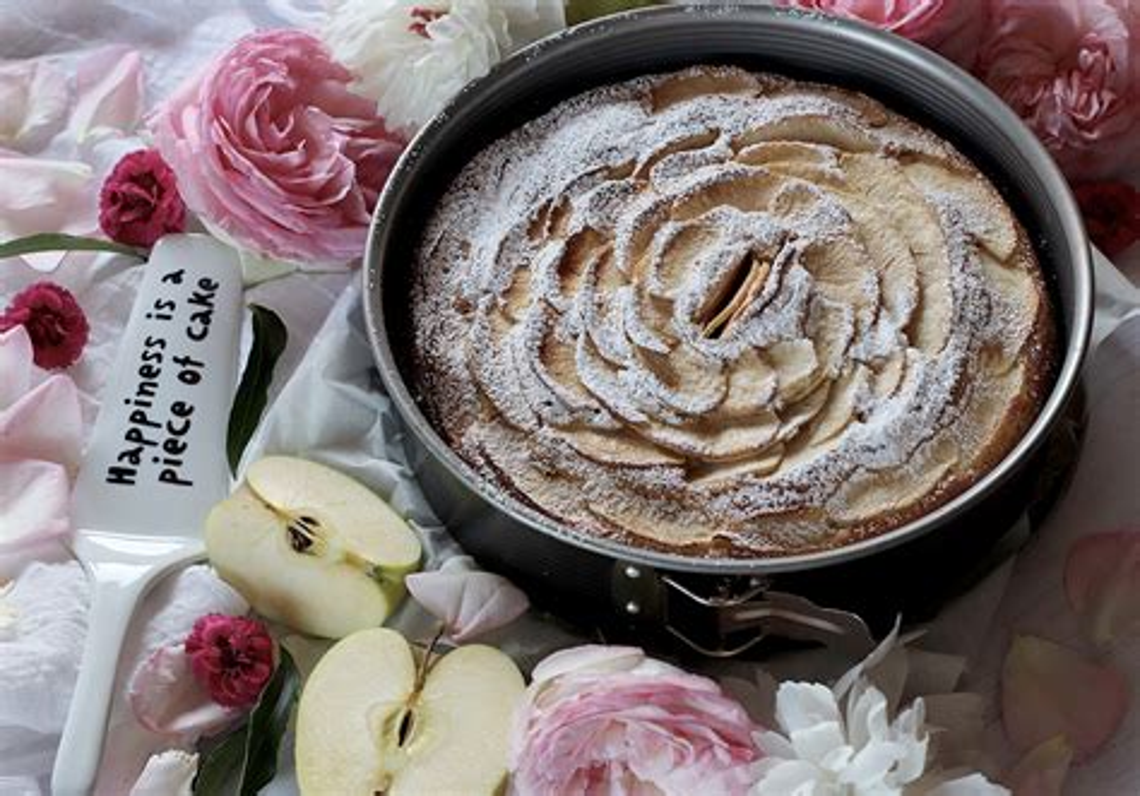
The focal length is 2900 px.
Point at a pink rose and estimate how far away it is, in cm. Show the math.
Pixel: (280, 150)
Opposite edges: (200, 75), (366, 234)
Apparent size = sqrt((366 - 200)^2 + (234 - 75)^2) = 230 px
True size ≈ 8.3 cm
Distance from the camera = focal length * true size / apparent size = 2900 * 8.3 / 230 = 104.7 cm
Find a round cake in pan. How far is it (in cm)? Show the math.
Pixel: (729, 318)
Opposite edges: (412, 299), (1052, 333)
Apparent size = sqrt((1052 - 412)^2 + (333 - 299)^2) = 641 px
True size ≈ 21.8 cm
Distance from the camera = focal length * true size / apparent size = 2900 * 21.8 / 641 = 98.6 cm
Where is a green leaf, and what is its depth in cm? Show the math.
Pixel: (256, 381)
Opposite edges: (232, 470), (272, 311)
Apparent size = sqrt((272 - 232)^2 + (470 - 311)^2) = 164 px
True size ≈ 6.0 cm
Distance from the camera = focal length * true size / apparent size = 2900 * 6.0 / 164 = 106.1 cm
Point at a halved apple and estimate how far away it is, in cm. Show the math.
Pixel: (311, 547)
Opposite edges: (215, 508), (402, 587)
Apparent size = sqrt((402 - 215)^2 + (587 - 508)^2) = 203 px
True size ≈ 6.9 cm
Distance from the camera = focal length * true size / apparent size = 2900 * 6.9 / 203 = 98.6 cm
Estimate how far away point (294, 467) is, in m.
1.005
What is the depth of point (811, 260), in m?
0.993
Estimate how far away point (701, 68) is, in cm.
106.1
